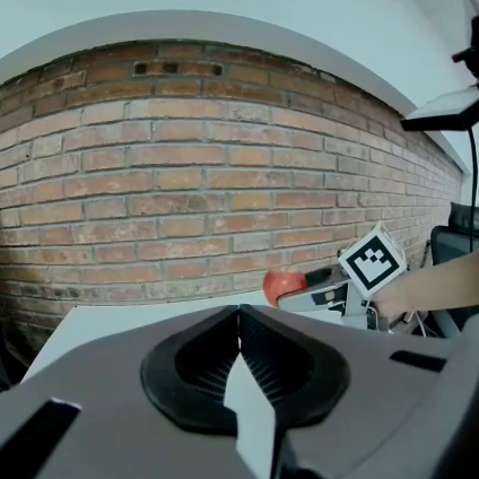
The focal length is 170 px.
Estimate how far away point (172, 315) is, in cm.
40.0
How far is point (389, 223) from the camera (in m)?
0.64
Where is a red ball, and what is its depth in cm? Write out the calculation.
Position in the image: (279, 284)
Opposite edges: (264, 293), (300, 271)
Span in the image = sqrt((300 - 264)^2 + (293 - 271)^2) = 42 px
Actual span: about 7.2 cm
Depth = focal length * actual span / span in the image = 170 * 7.2 / 42 = 29.1 cm
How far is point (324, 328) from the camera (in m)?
0.08
